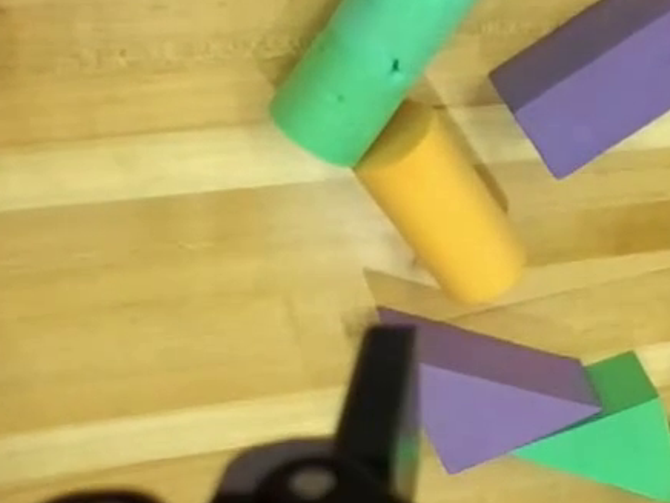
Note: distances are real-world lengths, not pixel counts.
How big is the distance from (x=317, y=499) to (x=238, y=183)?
0.338 metres

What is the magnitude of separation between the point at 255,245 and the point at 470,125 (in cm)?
9.8

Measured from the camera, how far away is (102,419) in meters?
0.495

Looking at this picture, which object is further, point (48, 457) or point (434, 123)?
point (48, 457)

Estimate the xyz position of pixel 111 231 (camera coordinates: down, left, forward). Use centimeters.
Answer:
(-0.8, 8.3, 44.9)

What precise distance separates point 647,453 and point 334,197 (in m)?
0.186

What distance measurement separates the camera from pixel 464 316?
1.609 feet

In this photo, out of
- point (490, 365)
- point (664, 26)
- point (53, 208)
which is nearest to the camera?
point (664, 26)

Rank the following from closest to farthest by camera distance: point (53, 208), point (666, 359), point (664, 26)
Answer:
point (664, 26) < point (53, 208) < point (666, 359)

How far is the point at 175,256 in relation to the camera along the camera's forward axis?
0.458 m

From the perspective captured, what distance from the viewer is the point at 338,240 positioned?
1.519 ft

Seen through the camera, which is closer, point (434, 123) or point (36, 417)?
point (434, 123)

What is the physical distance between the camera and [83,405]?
1.609 feet

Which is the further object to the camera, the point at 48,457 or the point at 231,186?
the point at 48,457

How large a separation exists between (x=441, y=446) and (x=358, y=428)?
0.366 meters

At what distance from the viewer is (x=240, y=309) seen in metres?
0.475

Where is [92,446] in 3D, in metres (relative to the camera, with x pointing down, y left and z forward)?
(0.083, 0.100, 0.501)

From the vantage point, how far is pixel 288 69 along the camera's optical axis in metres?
0.424

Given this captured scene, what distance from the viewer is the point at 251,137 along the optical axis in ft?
1.429

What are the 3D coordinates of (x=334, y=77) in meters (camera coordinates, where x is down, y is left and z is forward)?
(-0.059, -0.001, 0.391)

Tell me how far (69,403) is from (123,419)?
2.3 cm

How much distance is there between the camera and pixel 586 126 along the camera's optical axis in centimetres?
40.6

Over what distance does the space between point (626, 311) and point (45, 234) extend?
0.810ft
